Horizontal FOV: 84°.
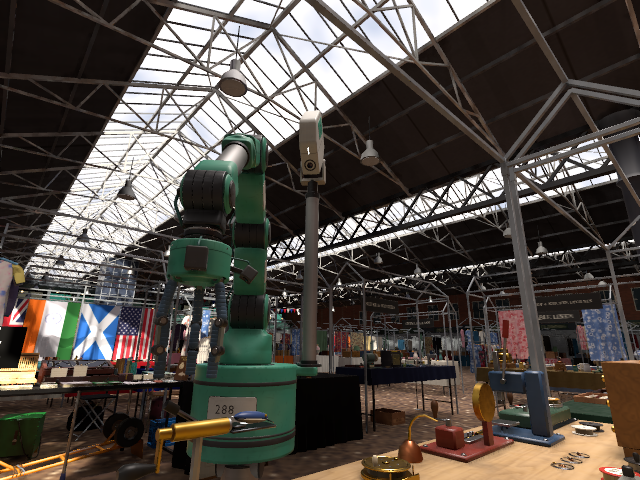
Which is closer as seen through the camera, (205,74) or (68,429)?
(68,429)

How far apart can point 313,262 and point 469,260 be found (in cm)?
2222.4

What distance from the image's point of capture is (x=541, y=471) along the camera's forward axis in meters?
0.831

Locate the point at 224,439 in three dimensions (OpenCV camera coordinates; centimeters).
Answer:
(-27.1, 56.7, 101.2)

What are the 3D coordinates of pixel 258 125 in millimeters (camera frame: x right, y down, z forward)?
(-2069, -3852, 11988)

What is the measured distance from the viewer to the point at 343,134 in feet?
36.313

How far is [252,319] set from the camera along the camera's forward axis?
1190 millimetres

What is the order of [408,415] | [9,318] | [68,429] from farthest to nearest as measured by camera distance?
1. [9,318]
2. [408,415]
3. [68,429]

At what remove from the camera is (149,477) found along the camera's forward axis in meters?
3.084

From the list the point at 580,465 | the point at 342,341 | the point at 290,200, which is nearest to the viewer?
the point at 580,465

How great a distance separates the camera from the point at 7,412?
19.425 feet

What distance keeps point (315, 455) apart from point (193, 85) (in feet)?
34.630

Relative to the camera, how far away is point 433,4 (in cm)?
757.4

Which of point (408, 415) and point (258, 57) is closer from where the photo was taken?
point (408, 415)

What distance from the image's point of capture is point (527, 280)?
185.5 centimetres

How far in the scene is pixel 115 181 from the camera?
17.231 metres

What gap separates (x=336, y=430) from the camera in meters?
4.282

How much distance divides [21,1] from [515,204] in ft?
28.043

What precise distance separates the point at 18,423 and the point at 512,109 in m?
10.483

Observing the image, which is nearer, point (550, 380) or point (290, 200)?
point (550, 380)

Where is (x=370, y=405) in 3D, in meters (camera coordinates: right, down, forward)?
(1.025, 3.358, 7.230)

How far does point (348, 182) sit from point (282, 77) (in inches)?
160.70

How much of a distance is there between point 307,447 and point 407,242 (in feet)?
63.269
